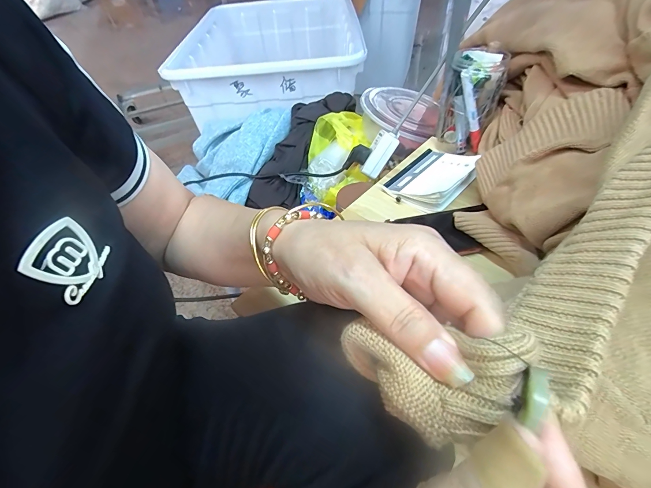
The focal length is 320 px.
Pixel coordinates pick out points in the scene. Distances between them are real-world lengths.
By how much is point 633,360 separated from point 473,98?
1.368ft

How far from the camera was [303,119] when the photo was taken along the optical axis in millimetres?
761

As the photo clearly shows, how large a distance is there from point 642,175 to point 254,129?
0.699 meters

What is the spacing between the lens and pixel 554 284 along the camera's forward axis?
17.9cm

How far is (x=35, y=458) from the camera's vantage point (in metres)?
0.149

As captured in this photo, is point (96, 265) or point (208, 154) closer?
point (96, 265)

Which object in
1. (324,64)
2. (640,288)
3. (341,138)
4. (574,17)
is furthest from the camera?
(324,64)

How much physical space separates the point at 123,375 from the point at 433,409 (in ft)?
0.559

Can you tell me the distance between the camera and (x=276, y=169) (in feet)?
2.369

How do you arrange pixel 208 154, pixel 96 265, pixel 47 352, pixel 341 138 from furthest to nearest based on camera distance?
1. pixel 208 154
2. pixel 341 138
3. pixel 96 265
4. pixel 47 352

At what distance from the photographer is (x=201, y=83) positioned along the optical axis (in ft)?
3.680

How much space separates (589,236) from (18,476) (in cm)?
32.0

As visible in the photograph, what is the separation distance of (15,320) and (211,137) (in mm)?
720

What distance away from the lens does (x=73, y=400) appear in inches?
6.52

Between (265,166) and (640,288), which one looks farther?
(265,166)

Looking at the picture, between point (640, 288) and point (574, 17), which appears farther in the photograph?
point (574, 17)

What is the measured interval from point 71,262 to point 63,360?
0.050 m

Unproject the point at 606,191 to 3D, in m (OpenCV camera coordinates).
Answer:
(0.186, -0.035, 0.213)

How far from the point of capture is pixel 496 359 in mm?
120

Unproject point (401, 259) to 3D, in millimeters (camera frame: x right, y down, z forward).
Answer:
(36, 7, 150)

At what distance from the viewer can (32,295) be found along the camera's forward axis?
0.506 ft

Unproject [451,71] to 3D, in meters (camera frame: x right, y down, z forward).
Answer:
(0.194, -0.267, 0.497)

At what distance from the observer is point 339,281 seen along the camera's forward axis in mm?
146
